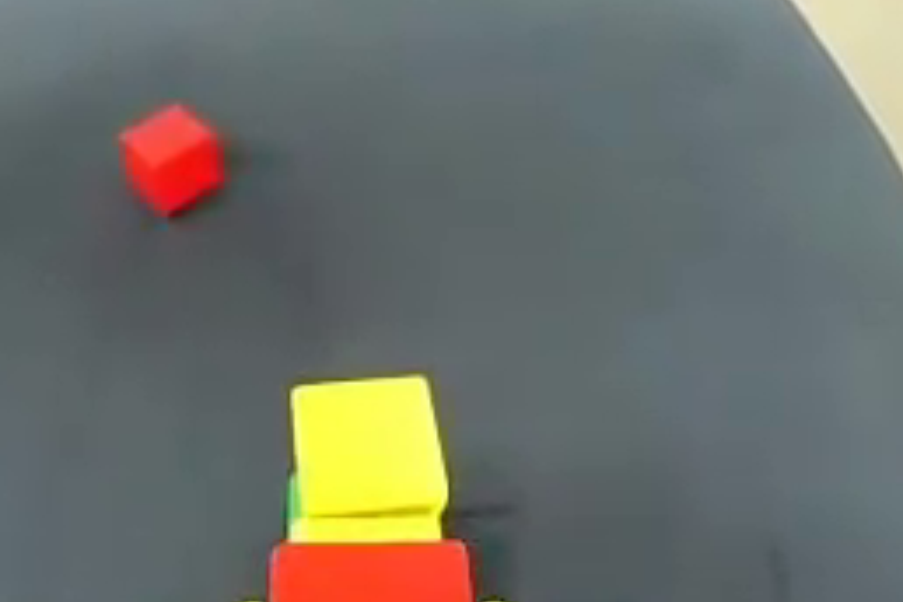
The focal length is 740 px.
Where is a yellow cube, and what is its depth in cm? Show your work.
Position in the image: (365, 439)
Edges: (294, 457), (437, 446)
Size in the image = √((437 − 294)² + (457 − 446)²) = 143 px
True size ≈ 3.0 cm
Distance from the camera = focal length × true size / size in the image = 740 × 3.0 / 143 = 15.5 cm
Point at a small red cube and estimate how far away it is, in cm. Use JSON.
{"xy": [173, 152], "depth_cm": 28.2}
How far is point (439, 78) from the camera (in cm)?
36.6
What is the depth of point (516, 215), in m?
0.317
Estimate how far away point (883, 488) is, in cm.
25.7
